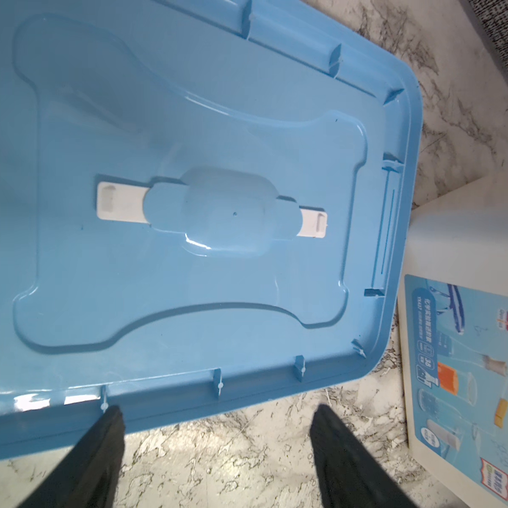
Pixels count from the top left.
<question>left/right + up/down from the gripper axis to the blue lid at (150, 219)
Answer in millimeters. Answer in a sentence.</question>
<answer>The sideways and vertical offset from the gripper's axis to the blue lid at (150, 219) is 36 millimetres left and 34 millimetres up.</answer>
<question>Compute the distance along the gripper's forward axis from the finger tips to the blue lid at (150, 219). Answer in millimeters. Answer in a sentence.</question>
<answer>The fingertips would draw level with the blue lid at (150, 219) after a forward move of 96 millimetres.</answer>
